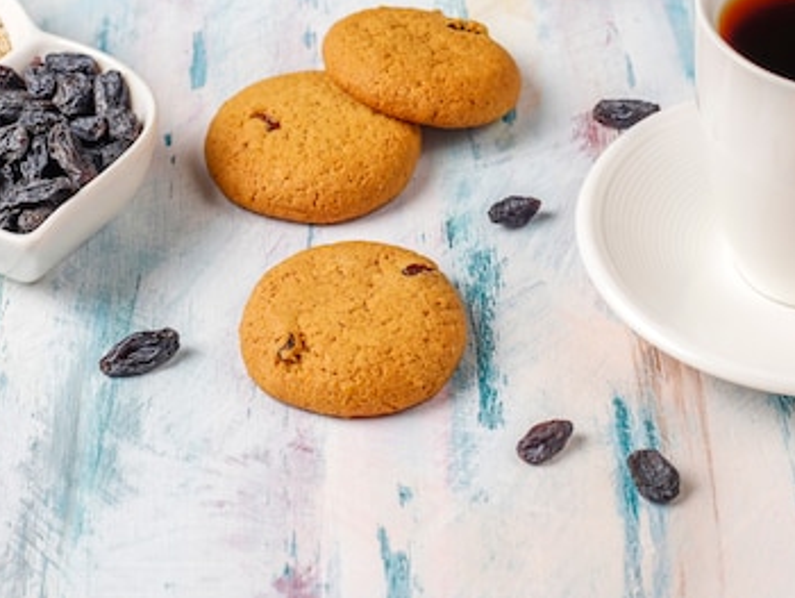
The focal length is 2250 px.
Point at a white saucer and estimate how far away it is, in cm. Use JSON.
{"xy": [787, 342], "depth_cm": 63.8}
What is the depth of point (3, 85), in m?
0.719
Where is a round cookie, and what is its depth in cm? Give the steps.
Location: (353, 330)
Endpoints: (239, 335), (466, 324)
Apparent size = sqrt((466 - 239)^2 + (335 - 324)^2) = 227 px
Actual size ≈ 6.6 cm
Depth = focal length * actual size / apparent size = 2250 * 6.6 / 227 = 65.4 cm
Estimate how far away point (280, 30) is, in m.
0.798
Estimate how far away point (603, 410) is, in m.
0.654
